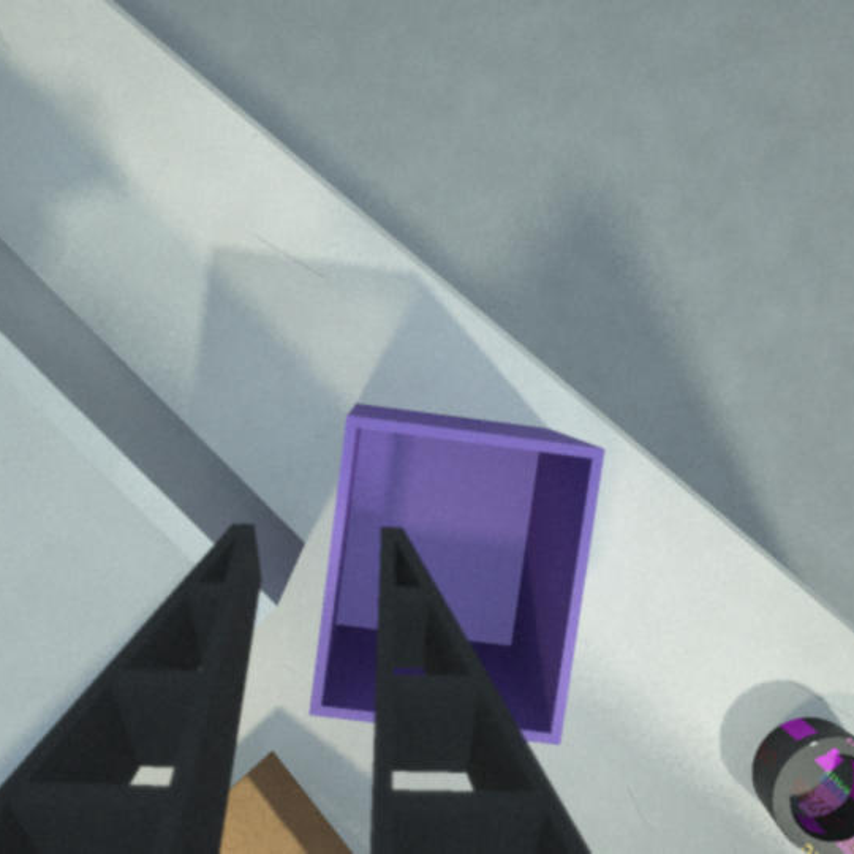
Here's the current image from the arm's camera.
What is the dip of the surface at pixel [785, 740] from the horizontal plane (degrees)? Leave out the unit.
85

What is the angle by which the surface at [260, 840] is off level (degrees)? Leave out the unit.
15

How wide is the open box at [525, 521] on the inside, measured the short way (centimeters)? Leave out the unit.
5.2

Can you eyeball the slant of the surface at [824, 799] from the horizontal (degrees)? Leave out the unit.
0

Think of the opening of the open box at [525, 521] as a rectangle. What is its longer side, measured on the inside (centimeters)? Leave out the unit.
6.2

